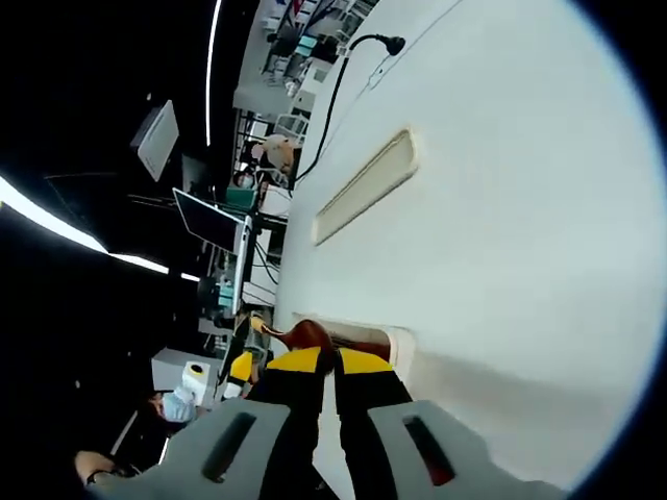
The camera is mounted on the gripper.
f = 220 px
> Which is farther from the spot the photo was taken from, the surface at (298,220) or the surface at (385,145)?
surface at (298,220)
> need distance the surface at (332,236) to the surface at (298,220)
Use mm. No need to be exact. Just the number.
247
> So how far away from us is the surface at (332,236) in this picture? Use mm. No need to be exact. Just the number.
315
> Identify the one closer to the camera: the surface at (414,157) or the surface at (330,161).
surface at (414,157)
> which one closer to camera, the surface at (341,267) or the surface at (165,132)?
surface at (341,267)
